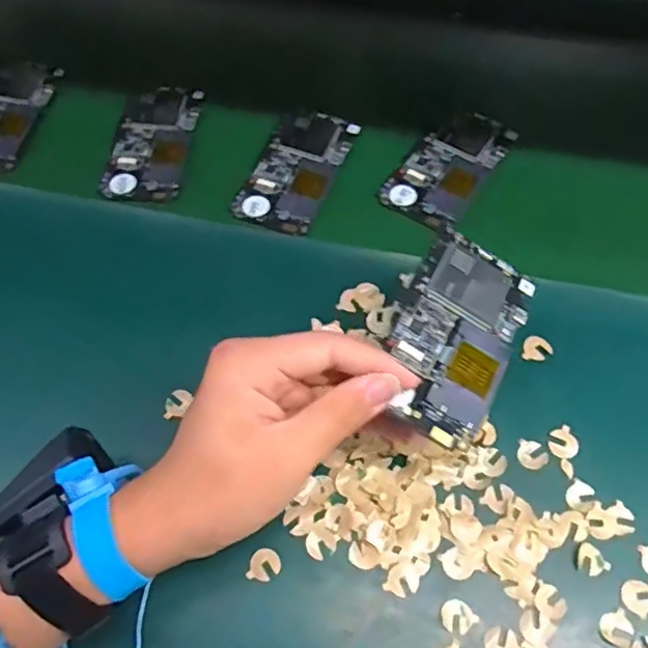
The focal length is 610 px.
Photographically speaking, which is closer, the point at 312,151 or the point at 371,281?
the point at 371,281

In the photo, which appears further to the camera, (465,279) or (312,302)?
(312,302)

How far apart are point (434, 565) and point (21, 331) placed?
0.834m

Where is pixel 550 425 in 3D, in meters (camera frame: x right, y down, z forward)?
(0.143, 0.064, 0.391)

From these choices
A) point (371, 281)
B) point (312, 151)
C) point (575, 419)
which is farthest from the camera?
point (312, 151)

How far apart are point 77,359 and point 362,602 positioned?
2.678ft

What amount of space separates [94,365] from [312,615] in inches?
31.18

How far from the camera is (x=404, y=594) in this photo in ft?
1.131

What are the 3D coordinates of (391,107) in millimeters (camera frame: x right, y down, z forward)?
(83, -267, 768)

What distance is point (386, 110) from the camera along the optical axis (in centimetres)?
76.9

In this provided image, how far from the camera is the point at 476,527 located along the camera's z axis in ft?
1.184

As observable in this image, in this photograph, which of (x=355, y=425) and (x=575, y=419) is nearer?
(x=355, y=425)

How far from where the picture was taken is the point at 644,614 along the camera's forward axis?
0.341 meters

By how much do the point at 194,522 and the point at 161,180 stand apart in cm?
31.2

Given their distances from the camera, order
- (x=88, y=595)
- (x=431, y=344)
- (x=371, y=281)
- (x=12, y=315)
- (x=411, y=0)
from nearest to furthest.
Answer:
(x=88, y=595)
(x=431, y=344)
(x=371, y=281)
(x=411, y=0)
(x=12, y=315)

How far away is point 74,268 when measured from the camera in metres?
0.931

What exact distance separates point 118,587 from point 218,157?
0.343 m

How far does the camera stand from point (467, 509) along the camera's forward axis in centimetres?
36.6

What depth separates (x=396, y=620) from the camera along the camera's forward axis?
339 mm

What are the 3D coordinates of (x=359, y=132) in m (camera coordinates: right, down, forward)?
(0.030, -0.162, 0.526)

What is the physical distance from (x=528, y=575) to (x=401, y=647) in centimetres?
8.2

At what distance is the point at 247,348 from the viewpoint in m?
0.288

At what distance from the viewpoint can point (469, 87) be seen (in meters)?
0.762
